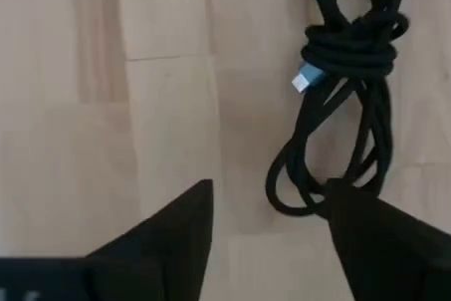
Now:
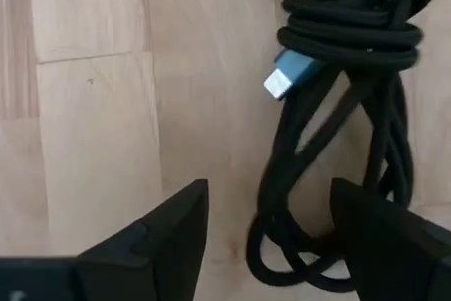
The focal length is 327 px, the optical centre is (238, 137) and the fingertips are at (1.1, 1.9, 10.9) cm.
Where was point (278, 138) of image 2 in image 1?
[300, 117]
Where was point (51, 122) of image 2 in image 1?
[138, 104]
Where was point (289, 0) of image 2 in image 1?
[308, 31]
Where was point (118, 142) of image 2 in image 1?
[189, 119]
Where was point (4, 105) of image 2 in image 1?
[101, 90]
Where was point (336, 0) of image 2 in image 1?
[339, 32]
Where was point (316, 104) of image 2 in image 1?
[325, 97]
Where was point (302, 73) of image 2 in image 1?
[316, 78]
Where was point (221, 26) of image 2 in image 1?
[264, 35]
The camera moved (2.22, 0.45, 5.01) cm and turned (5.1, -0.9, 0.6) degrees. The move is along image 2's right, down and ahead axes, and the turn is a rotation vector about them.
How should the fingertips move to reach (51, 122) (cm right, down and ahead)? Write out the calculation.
Same point in image 1: (138, 104)
Lens distortion: small
Corrected for the turn = (138, 104) rotated by (-5.1, 0.9, -0.6) degrees = (144, 134)
Shift in x = 144 - 51 = 93 px
Pixels from centre = 144 - 238 = -94 px
Depth = (focal length · move right - pixels from centre · move ahead) / shift = (327 · 2.22 - (-94) · 5.01) / 93 = (725.94 - (-470.94)) / 93 = 1196.88 / 93 = 12.9 cm
Right of the camera = (x - centre x) · depth / focal length = (51 - 238) · 12.9 / 327 = -7.4 cm
Down from the camera = (y - centre y) · depth / focal length = (122 - 137) · 12.9 / 327 = -0.6 cm
Offset = (right, down, depth) - fingertips = (-7.4, -0.6, 12.9) - (1.1, 1.9, 10.9) = (-8.5, -2.5, 2.0) cm
Between the fingers? no
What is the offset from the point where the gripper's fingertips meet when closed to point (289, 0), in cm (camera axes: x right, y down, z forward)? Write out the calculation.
Same point in image 1: (308, 31)
Lens distortion: small
Corrected for the turn = (308, 31) rotated by (-5.1, 0.9, -0.6) degrees = (311, 61)
Shift in y = 61 - 0 = 61 px
Pixels from centre = 61 - 137 = -76 px
Depth = (focal length · move down - pixels from centre · move ahead) / shift = (327 · 0.45 - (-76) · 5.01) / 61 = (147.15 - (-380.76)) / 61 = 527.91 / 61 = 8.7 cm
Right of the camera = (x - centre x) · depth / focal length = (289 - 238) · 8.7 / 327 = 1.4 cm
Down from the camera = (y - centre y) · depth / focal length = (0 - 137) · 8.7 / 327 = -3.6 cm
Offset = (right, down, depth) - fingertips = (1.4, -3.6, 8.7) - (1.1, 1.9, 10.9) = (0.3, -5.5, -2.2) cm
Between the fingers? no
